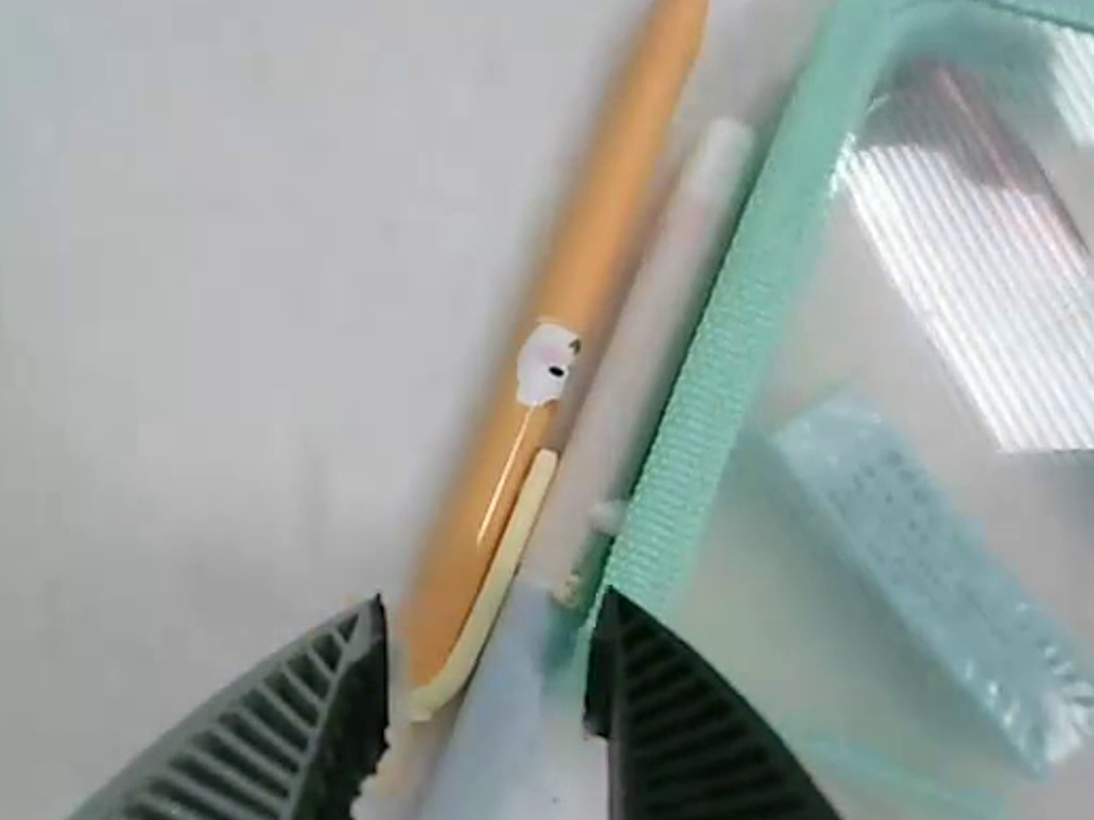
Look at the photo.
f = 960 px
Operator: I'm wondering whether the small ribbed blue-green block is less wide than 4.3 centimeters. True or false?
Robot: True.
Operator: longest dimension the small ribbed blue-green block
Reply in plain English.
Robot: Roughly 6.7 centimeters.
